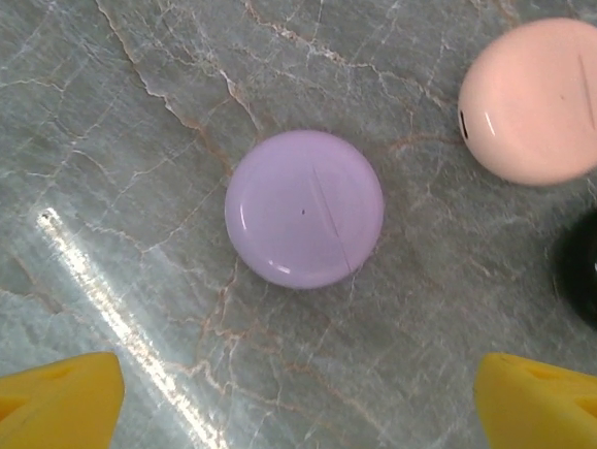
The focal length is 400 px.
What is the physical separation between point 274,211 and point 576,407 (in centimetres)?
8.2

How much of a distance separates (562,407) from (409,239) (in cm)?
7.8

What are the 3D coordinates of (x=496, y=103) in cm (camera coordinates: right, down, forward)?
(5.9, -3.6, 11.9)

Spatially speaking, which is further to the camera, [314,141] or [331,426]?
[331,426]

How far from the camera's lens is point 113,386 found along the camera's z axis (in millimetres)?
91

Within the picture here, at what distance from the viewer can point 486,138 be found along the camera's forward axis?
12.2cm

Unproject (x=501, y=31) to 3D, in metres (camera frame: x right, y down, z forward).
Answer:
(0.068, -0.064, 0.133)

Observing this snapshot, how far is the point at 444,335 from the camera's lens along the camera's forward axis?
0.469 feet

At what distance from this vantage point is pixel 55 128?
138mm

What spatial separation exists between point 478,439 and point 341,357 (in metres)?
0.058

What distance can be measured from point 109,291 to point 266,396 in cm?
6.8

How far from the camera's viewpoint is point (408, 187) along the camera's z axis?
0.138m

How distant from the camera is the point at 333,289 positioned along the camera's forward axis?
14.2 centimetres

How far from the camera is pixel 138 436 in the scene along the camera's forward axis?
14.8 centimetres

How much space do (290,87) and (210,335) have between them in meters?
0.091

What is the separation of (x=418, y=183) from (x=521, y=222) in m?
0.039

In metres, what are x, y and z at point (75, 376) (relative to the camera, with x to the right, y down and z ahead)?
(-0.043, 0.029, 0.077)

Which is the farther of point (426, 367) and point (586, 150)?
point (426, 367)

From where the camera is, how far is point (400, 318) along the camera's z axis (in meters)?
0.142

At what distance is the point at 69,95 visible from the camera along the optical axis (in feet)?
0.448

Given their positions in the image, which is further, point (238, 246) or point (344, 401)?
point (344, 401)
